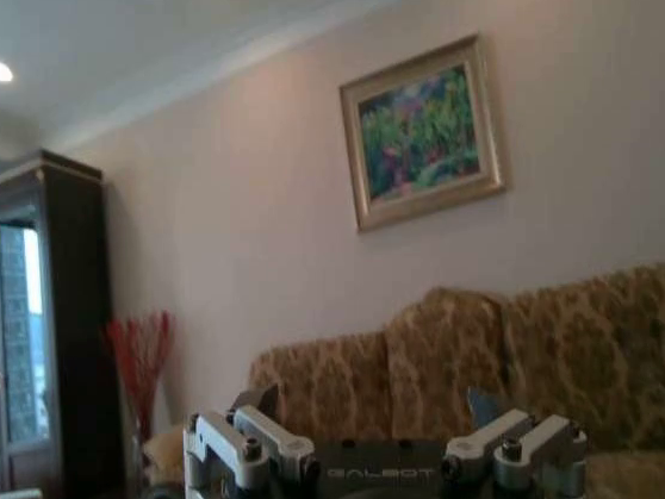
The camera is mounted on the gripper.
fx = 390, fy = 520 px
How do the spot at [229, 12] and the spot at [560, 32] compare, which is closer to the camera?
spot at [560, 32]
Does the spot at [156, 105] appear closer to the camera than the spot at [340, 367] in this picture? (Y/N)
N.
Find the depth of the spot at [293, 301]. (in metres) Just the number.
2.28
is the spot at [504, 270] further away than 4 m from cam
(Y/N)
N.
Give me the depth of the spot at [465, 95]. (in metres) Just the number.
2.05
